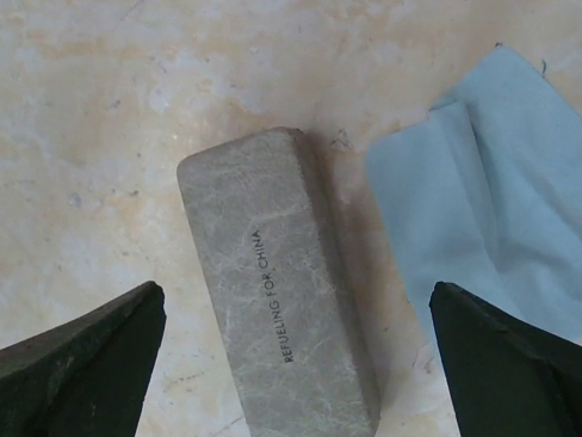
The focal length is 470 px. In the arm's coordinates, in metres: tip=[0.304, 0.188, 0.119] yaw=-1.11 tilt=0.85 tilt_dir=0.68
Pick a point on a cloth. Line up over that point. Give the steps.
Cloth: at (527, 225)
Going straight down, the gripper lands at: (348, 257)
Gap right in the image ≈ 0.088 m
Gap up in the image ≈ 0.018 m
Image right, in the arm's axes = (cos(yaw), sin(yaw)) = (cos(-1.11), sin(-1.11)) = (0.445, -0.896)
Image up, in the arm's axes = (-sin(yaw), cos(yaw)) = (0.896, 0.445)
Move = gap right * image right + gap up * image up = 0.088 * (0.445, -0.896) + 0.018 * (0.896, 0.445) = (0.055, -0.071) m
Target = tip + move = (0.304, 0.188) + (0.055, -0.071) = (0.359, 0.117) m
Distance to move = sqrt(0.055^2 + (-0.071)^2) = 0.090 m
Lined up already (within 0.02 m)? 0.090 >= 0.02, so no
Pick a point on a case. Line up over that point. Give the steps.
Case: at (277, 296)
Going straight down, the gripper lands at: (348, 257)
Gap right in the image ≈ -0.031 m
Gap up in the image ≈ -0.018 m
Image right, in the arm's axes = (cos(yaw), sin(yaw)) = (cos(-1.11), sin(-1.11)) = (0.445, -0.896)
Image up, in the arm's axes = (-sin(yaw), cos(yaw)) = (0.896, 0.445)
Move = gap right * image right + gap up * image up = -0.031 * (0.445, -0.896) + (-0.018) * (0.896, 0.445) = (-0.030, 0.020) m
Target = tip + move = (0.304, 0.188) + (-0.030, 0.020) = (0.274, 0.208) m
Distance to move = sqrt((-0.030)^2 + 0.020^2) = 0.036 m
Lined up already (within 0.02 m)? 0.036 >= 0.02, so no
